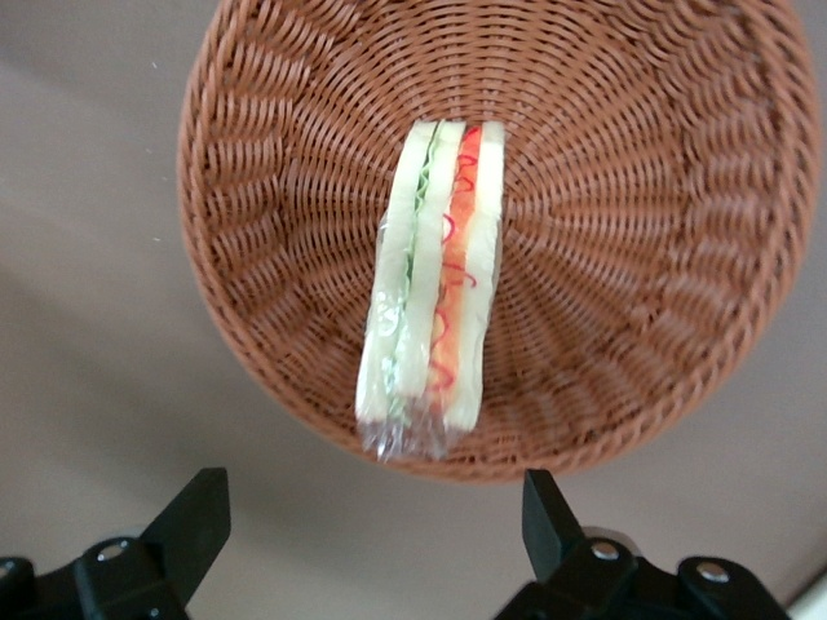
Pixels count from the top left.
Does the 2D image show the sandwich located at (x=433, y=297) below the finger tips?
nope

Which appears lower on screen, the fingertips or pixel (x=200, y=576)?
pixel (x=200, y=576)

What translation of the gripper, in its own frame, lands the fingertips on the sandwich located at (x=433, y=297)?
right: 1.9 cm; up: 5.2 cm; forward: 5.2 cm

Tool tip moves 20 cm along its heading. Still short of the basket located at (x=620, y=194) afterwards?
nope

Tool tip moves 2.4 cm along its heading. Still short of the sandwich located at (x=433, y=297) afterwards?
yep

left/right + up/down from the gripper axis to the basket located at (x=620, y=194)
right: 11.9 cm; up: 9.8 cm

